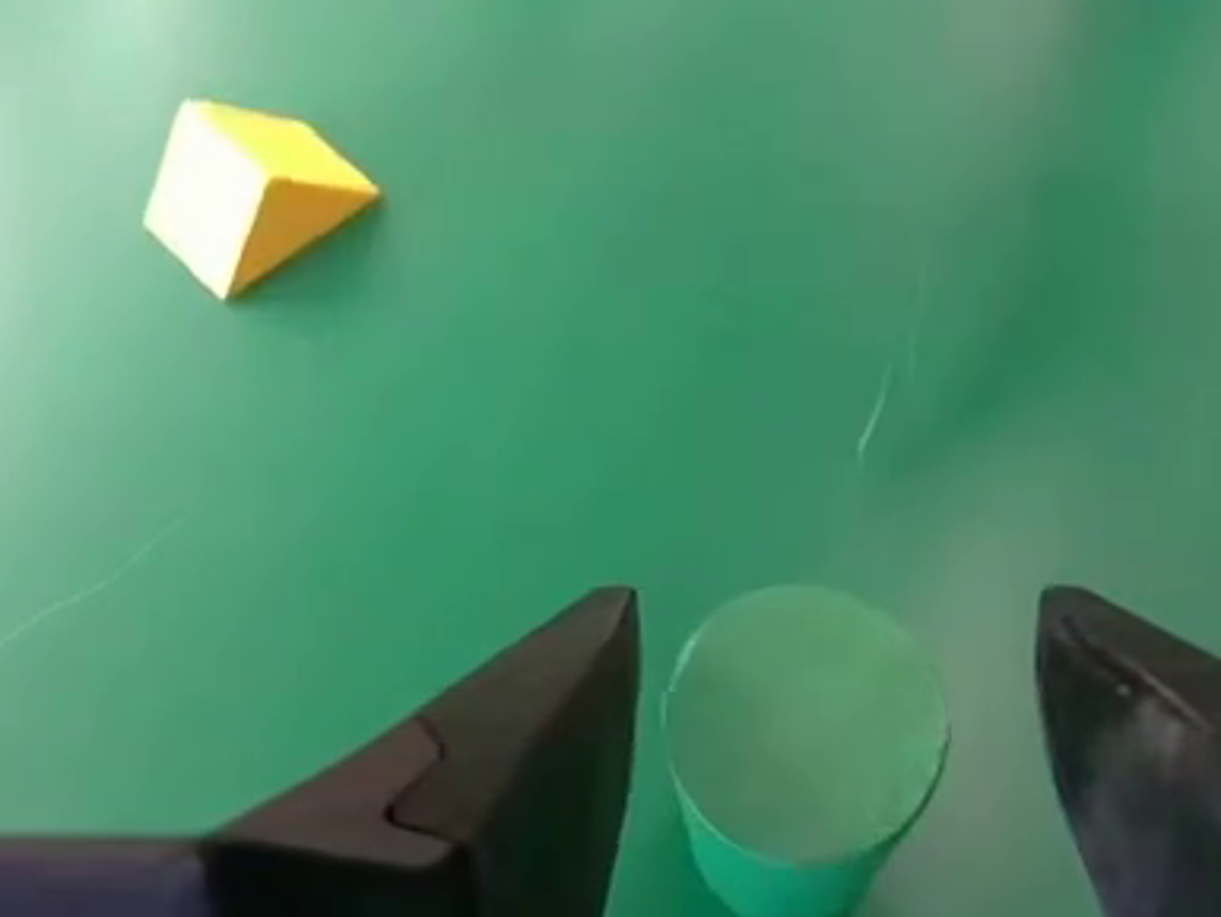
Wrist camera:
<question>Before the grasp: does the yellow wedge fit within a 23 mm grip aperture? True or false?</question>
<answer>false</answer>
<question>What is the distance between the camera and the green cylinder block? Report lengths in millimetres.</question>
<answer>106 mm</answer>
